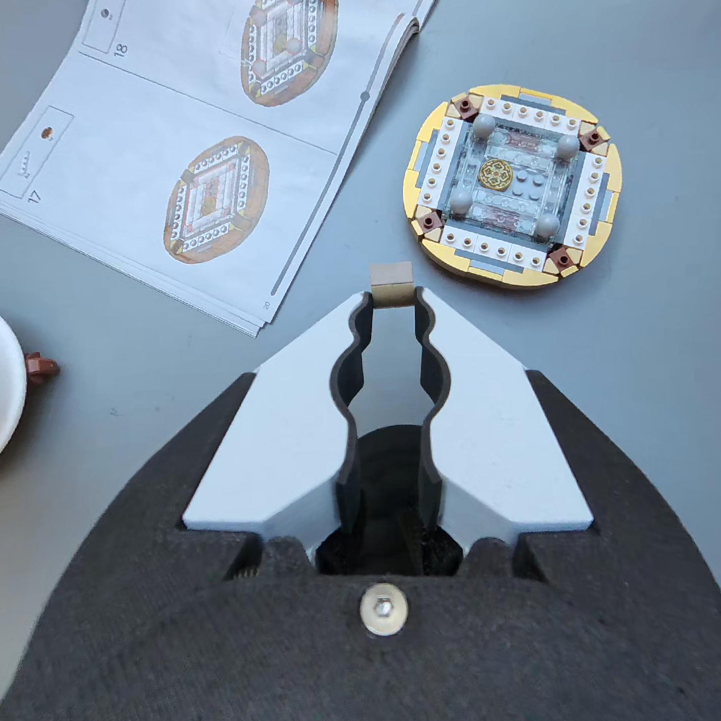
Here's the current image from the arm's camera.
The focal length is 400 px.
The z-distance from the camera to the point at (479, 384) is 9.0 cm.
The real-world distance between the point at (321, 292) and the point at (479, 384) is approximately 12.9 cm.
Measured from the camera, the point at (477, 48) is 20.4 cm away.
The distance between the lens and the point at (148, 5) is 21.7 cm.
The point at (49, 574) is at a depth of 20.5 cm.
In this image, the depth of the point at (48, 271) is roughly 22.1 cm.
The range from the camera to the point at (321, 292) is 20.3 cm.
